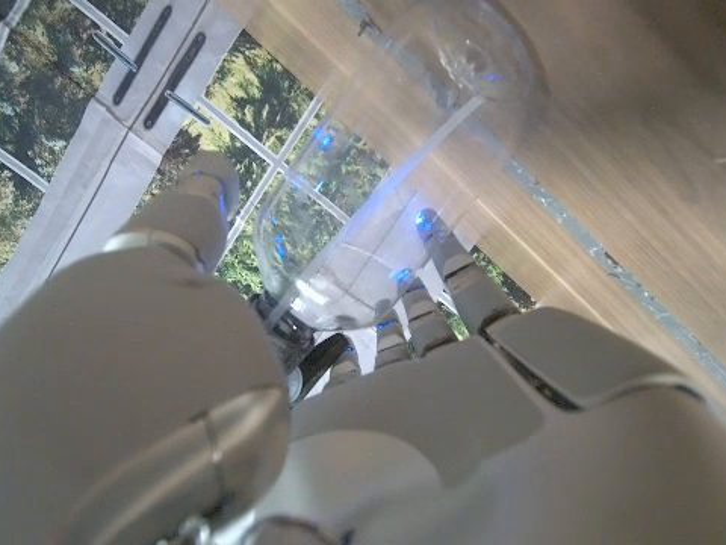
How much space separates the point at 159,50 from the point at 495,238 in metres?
0.443

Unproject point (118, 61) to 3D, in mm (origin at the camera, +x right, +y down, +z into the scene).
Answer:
(-293, -234, 427)

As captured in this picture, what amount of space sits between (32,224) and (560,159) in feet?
1.959

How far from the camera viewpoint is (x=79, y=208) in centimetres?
45.1

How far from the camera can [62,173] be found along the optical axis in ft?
1.465

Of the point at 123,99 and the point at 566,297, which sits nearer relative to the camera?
the point at 566,297

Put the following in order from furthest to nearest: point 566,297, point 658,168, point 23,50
point 23,50, point 566,297, point 658,168

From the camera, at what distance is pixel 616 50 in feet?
0.279

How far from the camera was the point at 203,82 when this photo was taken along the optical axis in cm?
42.8

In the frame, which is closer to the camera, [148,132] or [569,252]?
[569,252]

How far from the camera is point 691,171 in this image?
0.316ft

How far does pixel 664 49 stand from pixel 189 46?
48.8 centimetres

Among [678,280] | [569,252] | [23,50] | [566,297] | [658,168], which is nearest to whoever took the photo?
[658,168]

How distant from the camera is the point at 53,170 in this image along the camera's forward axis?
44.6cm

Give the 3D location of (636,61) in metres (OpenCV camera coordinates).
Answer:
(0.069, -0.049, 0.083)

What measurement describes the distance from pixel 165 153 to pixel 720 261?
0.513 m

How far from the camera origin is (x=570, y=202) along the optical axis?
16.5 cm

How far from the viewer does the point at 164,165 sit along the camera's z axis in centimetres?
44.1

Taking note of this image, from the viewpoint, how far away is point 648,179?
112mm

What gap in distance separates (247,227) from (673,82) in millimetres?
434

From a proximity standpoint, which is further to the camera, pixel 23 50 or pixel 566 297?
pixel 23 50

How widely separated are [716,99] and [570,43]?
37 mm

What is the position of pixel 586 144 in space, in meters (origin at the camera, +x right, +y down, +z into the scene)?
(0.082, -0.043, 0.122)
